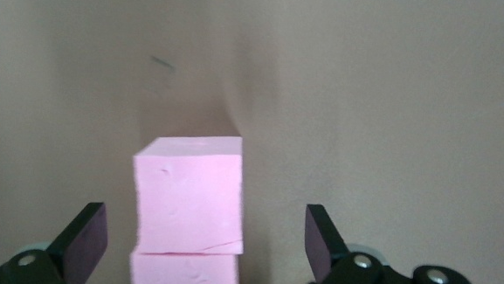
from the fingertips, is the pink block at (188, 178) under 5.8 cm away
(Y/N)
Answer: Y
